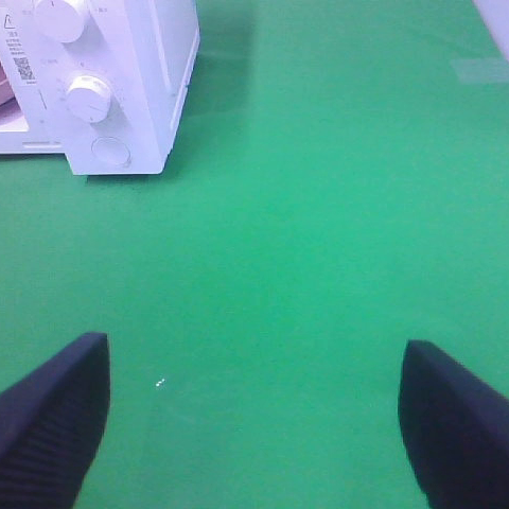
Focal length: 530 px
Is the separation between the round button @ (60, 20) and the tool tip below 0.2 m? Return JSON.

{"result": false}

